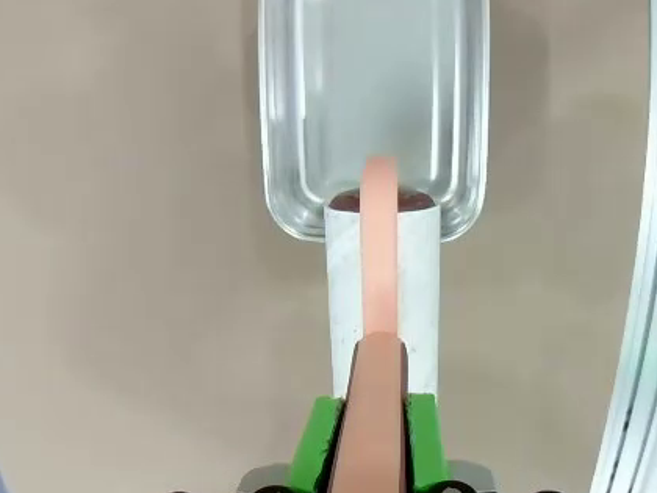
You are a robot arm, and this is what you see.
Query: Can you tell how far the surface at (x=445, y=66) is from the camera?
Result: 35.0 centimeters
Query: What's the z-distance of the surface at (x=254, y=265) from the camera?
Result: 40.6 centimeters
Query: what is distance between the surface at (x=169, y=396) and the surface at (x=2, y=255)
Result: 19.2 centimeters
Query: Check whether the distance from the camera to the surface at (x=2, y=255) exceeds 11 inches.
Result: yes
